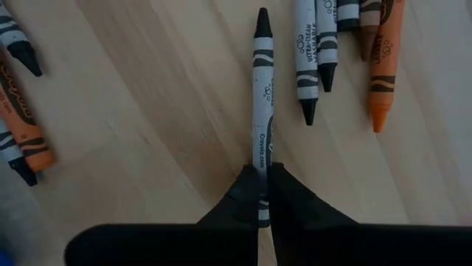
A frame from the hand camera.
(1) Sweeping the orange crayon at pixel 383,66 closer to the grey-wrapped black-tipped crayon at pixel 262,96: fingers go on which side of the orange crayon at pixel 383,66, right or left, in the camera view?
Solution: right
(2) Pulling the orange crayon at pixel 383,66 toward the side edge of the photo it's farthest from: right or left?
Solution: left
